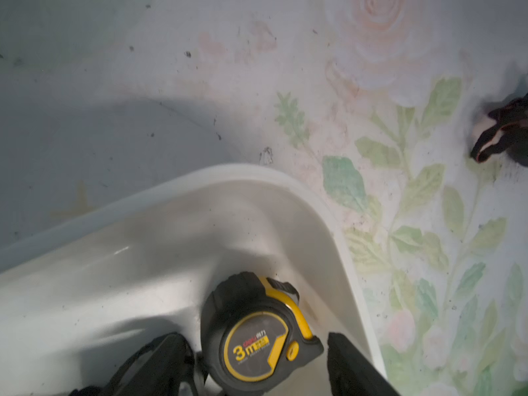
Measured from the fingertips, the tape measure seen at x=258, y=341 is 0.028 metres away.
